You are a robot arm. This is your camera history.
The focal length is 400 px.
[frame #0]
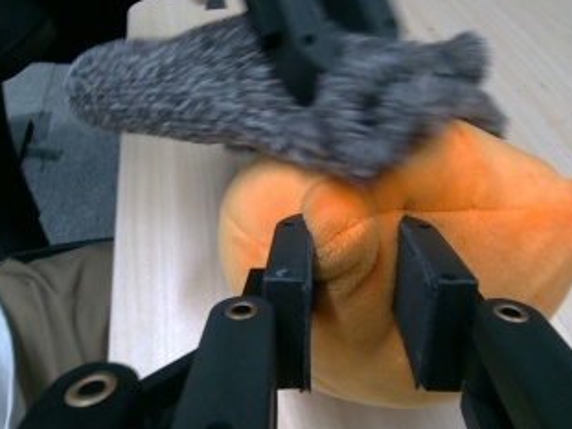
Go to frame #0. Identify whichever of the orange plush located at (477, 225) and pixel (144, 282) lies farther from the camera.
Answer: pixel (144, 282)
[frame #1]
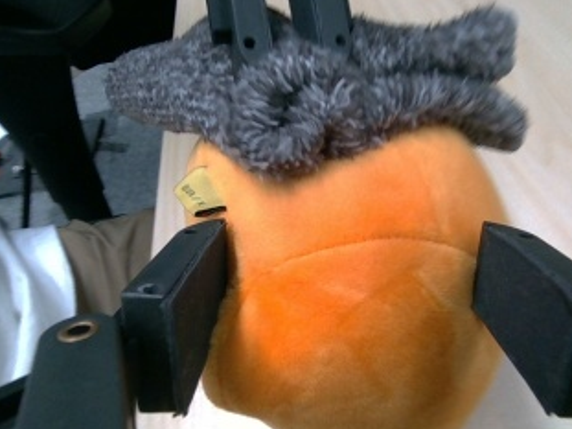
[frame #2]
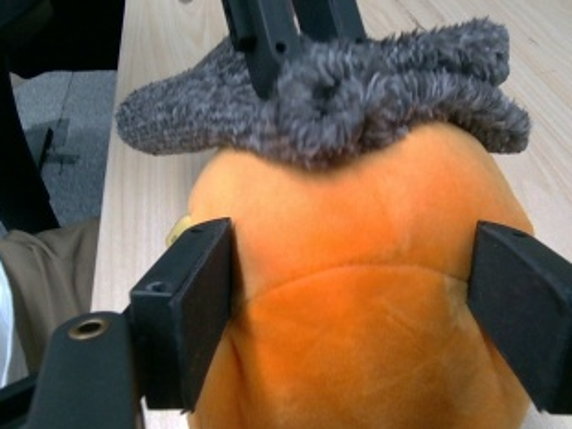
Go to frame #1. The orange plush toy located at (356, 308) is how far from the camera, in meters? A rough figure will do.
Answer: 0.09 meters
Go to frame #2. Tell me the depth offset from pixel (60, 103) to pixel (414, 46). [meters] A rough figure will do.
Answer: -1.37 meters
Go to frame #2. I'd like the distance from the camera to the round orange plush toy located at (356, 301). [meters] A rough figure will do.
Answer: 0.08 meters
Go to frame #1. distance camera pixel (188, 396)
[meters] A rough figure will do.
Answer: 0.07 meters
